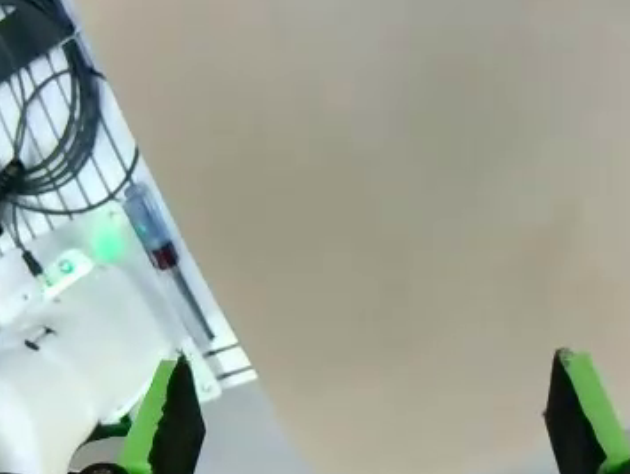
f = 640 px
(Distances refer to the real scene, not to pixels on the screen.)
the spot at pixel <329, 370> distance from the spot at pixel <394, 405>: 6.0cm
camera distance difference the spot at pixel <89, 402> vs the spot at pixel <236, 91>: 8.9cm
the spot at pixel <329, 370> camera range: 50.4cm
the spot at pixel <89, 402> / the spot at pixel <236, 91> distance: 30.1cm
